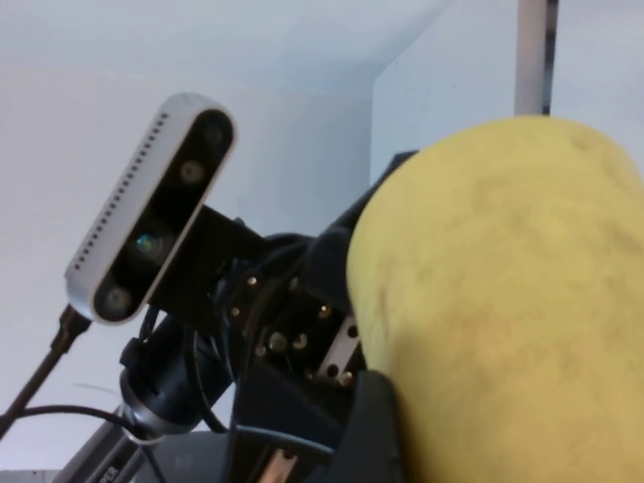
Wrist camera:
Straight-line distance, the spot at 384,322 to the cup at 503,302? 30mm.
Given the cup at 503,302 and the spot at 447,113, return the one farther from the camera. The spot at 447,113.
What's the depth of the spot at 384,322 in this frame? 128mm.
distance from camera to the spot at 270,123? 1226mm.
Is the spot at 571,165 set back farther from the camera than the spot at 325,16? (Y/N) N.
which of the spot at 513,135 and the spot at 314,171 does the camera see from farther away The spot at 314,171.
